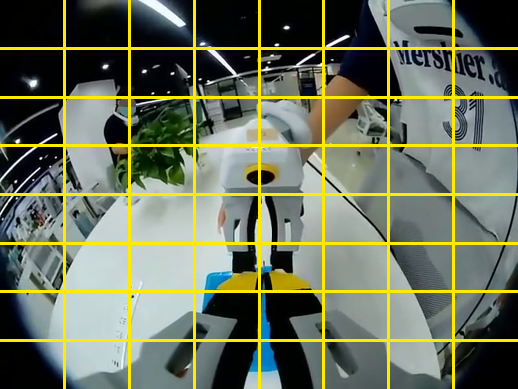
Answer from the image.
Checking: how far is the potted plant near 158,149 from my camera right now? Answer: Roughly 0.47 metres.
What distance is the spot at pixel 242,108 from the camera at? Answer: Roughly 5.57 metres.
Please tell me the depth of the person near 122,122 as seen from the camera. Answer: Roughly 0.93 metres.
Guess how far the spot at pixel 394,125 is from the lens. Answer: Roughly 2.61 metres.
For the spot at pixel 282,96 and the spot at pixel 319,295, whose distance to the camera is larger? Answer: The spot at pixel 282,96.
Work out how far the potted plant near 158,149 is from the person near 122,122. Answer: Roughly 1.00 metres.
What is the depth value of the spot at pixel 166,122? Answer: Roughly 0.53 metres.
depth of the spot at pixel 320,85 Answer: Roughly 5.00 metres.
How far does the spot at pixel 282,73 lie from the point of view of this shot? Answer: Roughly 4.88 metres.
